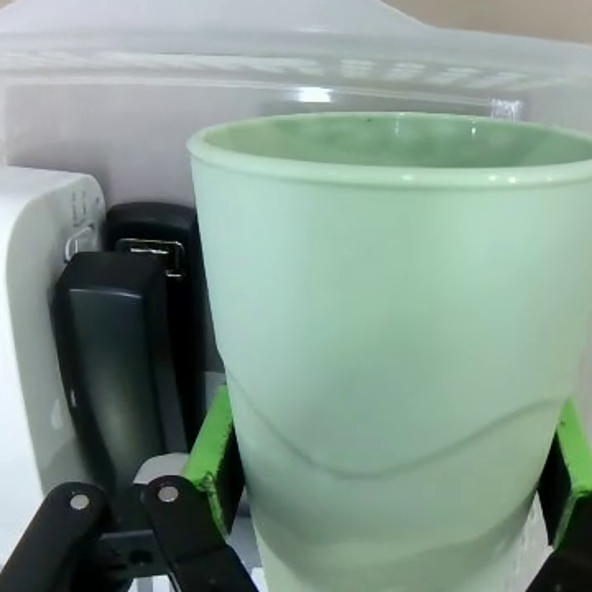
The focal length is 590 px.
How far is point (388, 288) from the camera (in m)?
0.075
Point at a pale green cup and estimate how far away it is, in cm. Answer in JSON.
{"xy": [407, 262], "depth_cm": 7.4}
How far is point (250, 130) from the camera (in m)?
0.119
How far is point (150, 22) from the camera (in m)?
0.119
